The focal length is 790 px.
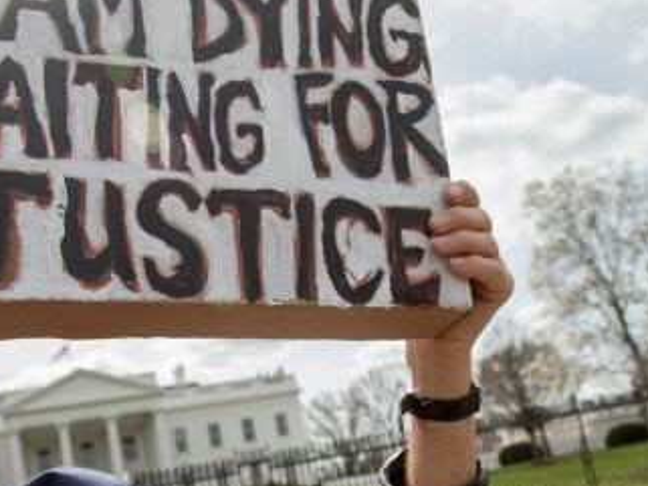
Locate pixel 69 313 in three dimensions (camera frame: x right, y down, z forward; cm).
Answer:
(-47, 13, 143)

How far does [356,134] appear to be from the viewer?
1.75 metres

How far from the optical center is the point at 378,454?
14.6 m

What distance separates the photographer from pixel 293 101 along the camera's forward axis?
1.72m

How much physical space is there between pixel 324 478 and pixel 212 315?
12.7 meters

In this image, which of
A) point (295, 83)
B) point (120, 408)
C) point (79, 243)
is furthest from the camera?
point (120, 408)

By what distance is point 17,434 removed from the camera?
5694 cm

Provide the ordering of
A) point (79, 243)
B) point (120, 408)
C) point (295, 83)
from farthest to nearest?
point (120, 408) > point (295, 83) > point (79, 243)

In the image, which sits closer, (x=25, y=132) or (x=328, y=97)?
(x=25, y=132)

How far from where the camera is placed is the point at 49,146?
1.46 meters

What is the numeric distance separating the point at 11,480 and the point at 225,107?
6249 centimetres

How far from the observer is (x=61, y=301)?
137cm

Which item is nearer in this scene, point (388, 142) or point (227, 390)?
point (388, 142)

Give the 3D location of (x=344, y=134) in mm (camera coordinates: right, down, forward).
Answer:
(43, -237, 1735)

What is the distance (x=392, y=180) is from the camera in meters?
1.72

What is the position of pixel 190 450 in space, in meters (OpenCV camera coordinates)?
(-10.48, 16.32, 61.91)

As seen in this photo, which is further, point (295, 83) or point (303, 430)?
point (303, 430)

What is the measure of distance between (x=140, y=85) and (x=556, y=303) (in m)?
27.3

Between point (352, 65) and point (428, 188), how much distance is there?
0.34 m

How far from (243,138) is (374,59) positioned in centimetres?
42

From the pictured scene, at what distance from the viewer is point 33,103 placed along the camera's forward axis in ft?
4.87

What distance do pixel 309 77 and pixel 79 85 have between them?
504mm

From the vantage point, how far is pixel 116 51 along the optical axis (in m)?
1.60
